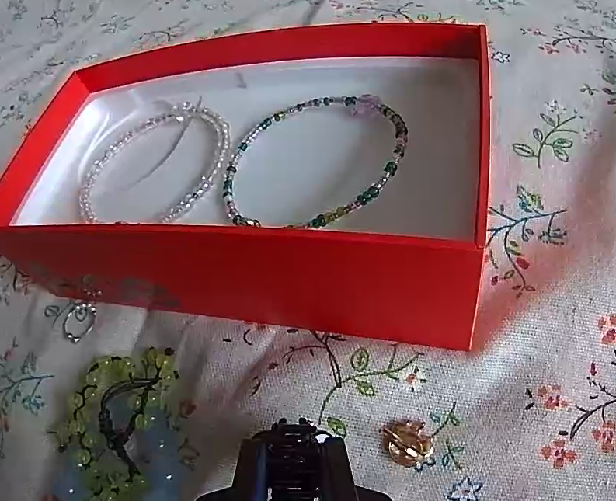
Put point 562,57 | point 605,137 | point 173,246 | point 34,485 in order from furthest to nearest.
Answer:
point 562,57 > point 605,137 > point 34,485 > point 173,246

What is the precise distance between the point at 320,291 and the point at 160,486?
0.082m

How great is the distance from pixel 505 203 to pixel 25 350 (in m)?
0.207

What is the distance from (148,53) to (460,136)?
129mm

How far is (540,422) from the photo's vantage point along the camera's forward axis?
0.409 feet

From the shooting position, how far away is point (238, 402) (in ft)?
0.469

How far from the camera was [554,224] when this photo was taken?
0.161 m

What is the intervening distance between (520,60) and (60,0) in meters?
0.453

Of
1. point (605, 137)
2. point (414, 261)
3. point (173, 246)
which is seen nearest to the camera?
point (414, 261)

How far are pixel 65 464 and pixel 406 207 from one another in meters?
0.150

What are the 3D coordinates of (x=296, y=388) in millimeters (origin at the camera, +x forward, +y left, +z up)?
(140, 3, -42)

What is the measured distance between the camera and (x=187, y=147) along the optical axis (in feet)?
0.565

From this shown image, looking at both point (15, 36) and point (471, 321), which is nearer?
point (471, 321)

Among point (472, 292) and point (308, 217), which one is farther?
point (308, 217)

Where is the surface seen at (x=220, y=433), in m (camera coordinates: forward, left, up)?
(0.140, 0.027, -0.056)

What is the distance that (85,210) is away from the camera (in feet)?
0.546

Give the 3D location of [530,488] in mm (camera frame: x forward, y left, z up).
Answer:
(115, -65, -66)

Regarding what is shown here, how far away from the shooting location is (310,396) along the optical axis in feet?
0.456

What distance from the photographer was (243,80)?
176mm

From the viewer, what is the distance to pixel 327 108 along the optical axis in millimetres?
159

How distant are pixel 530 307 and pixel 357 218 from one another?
6.6cm

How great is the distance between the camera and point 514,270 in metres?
0.155

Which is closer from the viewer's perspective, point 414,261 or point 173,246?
point 414,261
